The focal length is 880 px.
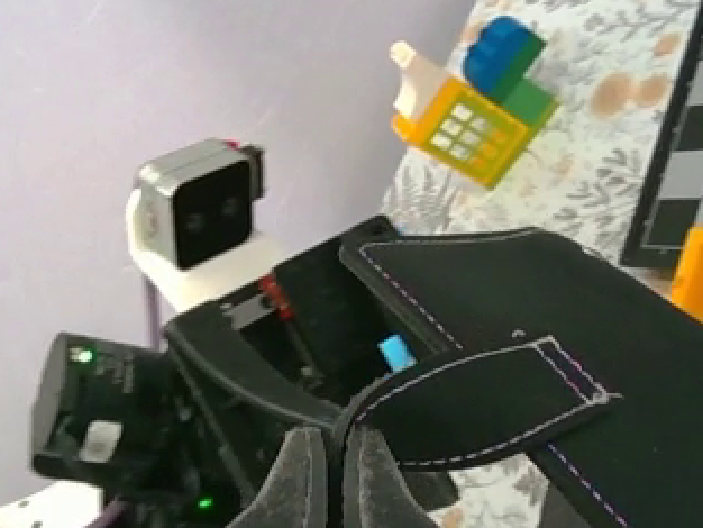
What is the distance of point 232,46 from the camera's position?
0.85m

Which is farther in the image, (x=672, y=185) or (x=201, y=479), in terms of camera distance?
(x=672, y=185)

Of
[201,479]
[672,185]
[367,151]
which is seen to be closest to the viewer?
[201,479]

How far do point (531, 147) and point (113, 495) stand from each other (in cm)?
50.4

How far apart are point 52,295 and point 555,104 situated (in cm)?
48.6

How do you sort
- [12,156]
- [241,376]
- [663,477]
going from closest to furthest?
[663,477], [241,376], [12,156]

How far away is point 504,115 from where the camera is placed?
754 mm

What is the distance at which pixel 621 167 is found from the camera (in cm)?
68.5

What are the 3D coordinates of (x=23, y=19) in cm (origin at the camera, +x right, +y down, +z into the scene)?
(-27.9, -20.7, 76.1)

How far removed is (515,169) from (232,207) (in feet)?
1.52

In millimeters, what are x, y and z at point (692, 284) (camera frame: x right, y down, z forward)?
(195, 12, 504)

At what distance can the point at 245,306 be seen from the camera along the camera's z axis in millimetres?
352

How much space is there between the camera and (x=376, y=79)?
0.94 metres

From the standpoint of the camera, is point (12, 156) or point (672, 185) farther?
point (12, 156)

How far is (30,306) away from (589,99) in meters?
0.53

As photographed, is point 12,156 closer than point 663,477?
No

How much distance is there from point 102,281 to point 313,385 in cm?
53.9

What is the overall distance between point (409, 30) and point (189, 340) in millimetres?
693

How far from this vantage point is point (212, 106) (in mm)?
859

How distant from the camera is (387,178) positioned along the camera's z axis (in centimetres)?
96.9

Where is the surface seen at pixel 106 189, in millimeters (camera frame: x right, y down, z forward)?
(-228, -68, 825)

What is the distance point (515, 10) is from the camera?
872 mm

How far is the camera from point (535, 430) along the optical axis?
0.17 m
